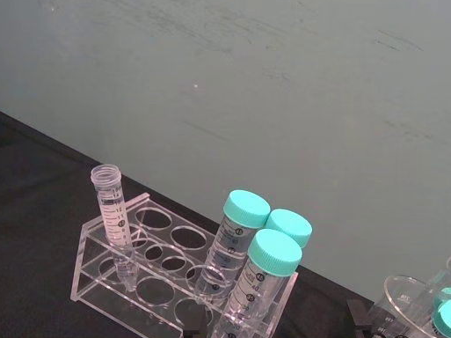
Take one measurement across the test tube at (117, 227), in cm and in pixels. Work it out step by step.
Real size ≈ 1.6 cm
Edge pixels: (106, 231), (128, 224)
Size in the image = sqrt((128 - 106)^2 + (231 - 224)^2) = 23 px
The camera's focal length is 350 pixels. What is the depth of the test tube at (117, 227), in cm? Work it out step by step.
Depth = focal length * real size / size in the image = 350 * 1.6 / 23 = 24.3 cm
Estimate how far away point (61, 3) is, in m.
0.79
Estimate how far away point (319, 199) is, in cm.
78.4
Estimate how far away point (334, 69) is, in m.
0.68
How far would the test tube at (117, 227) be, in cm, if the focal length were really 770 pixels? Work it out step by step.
Depth = focal length * real size / size in the image = 770 * 1.6 / 23 = 53.6 cm
